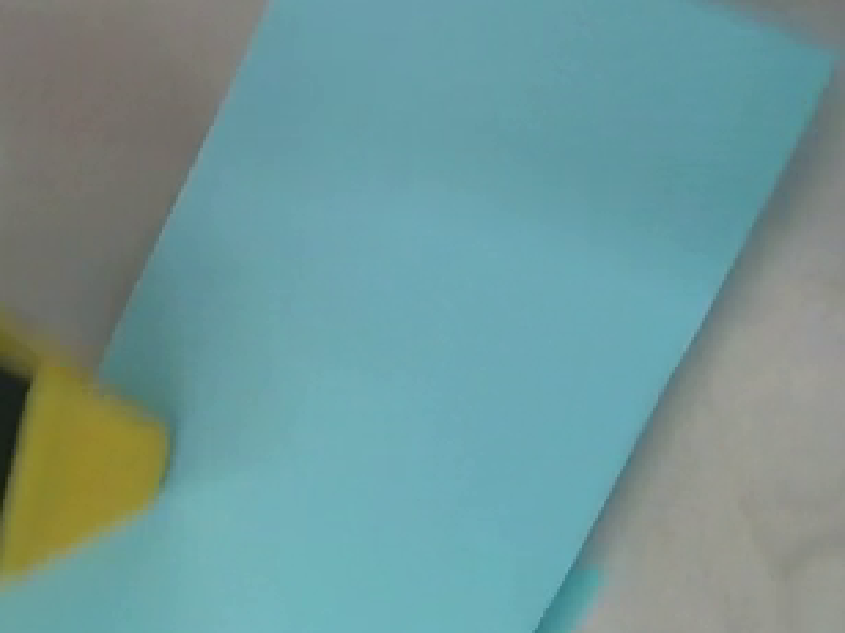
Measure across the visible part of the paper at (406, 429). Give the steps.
Real size ≈ 9.7 cm
Edges: (131, 303), (597, 518)
Size in pixels = √((597 - 131)² + (518 - 303)²) = 513 px
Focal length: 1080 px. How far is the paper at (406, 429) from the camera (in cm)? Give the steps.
Depth = focal length × real size / size in pixels = 1080 × 9.7 / 513 = 20.4 cm
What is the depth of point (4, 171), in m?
0.278
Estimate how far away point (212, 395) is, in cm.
20.9
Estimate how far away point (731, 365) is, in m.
0.184
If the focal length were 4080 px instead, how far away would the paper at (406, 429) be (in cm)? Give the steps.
Depth = focal length × real size / size in pixels = 4080 × 9.7 / 513 = 77.1 cm
